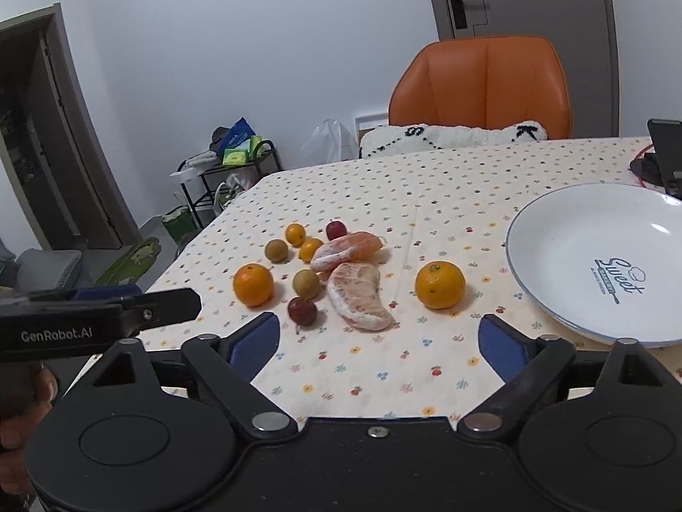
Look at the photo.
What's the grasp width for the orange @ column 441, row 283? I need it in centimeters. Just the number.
3.9
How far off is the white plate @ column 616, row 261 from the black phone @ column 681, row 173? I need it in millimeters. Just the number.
188
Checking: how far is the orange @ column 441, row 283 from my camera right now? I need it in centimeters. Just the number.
27.1
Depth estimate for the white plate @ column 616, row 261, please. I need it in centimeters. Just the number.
26.8
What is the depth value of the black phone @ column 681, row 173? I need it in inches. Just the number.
12.5
